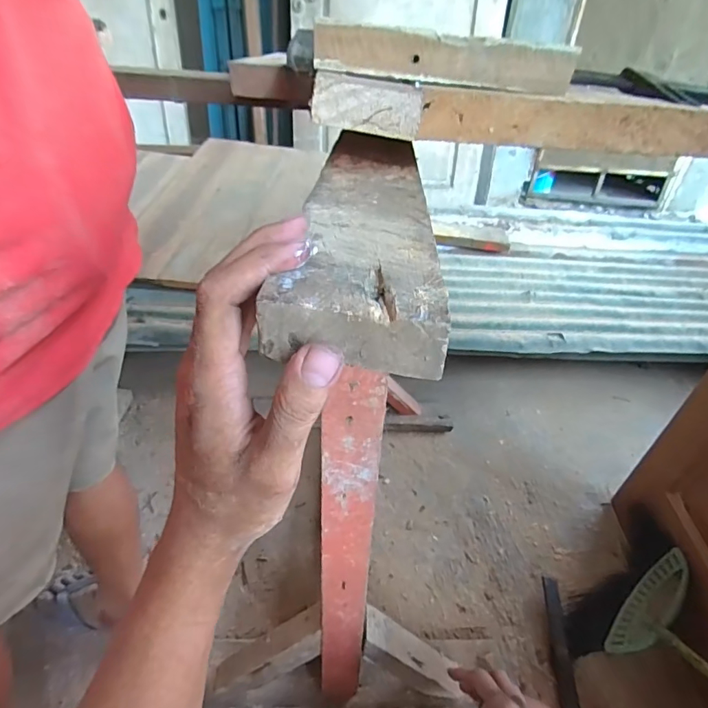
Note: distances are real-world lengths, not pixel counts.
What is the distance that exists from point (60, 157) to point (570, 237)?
6.821ft

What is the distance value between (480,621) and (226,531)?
34.15 inches

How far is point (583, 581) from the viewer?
0.987 m

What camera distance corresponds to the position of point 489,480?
1196 millimetres

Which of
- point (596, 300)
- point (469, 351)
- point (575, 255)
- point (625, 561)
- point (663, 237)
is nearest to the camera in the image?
point (625, 561)

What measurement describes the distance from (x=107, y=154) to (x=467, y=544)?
101.2 centimetres

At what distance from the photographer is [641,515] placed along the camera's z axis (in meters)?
0.976

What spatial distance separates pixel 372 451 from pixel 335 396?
3.00 inches

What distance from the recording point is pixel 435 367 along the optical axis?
7.93 inches

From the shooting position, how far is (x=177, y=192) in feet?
5.697

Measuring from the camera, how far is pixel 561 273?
1767 millimetres

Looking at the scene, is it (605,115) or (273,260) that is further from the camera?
(605,115)

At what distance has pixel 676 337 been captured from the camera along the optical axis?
4.753 feet

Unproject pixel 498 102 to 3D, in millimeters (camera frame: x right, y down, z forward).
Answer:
(102, -177, 322)

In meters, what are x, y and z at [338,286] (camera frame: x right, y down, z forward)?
(-0.007, -0.031, 0.210)

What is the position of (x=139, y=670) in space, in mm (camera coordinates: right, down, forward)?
(-104, 153, 221)

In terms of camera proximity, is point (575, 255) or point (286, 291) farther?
point (575, 255)

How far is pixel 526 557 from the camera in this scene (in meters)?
1.023

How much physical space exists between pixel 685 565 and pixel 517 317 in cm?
82.7

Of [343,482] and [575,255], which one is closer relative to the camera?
[343,482]

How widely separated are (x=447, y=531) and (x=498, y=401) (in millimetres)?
525

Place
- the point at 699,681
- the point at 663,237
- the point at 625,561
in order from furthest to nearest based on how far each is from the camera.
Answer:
1. the point at 663,237
2. the point at 625,561
3. the point at 699,681

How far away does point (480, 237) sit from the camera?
1790 mm
